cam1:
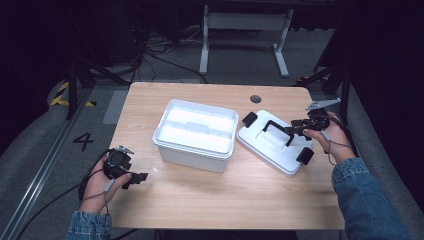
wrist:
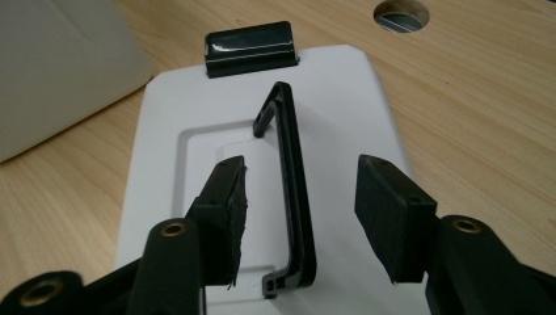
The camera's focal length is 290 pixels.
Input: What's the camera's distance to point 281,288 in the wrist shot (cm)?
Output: 11.3
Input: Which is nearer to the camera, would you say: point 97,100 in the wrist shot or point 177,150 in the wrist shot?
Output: point 177,150 in the wrist shot
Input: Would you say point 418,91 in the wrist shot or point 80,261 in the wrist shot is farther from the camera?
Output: point 418,91 in the wrist shot
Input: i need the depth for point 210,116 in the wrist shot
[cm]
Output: 19.8
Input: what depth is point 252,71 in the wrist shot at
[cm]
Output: 21.4
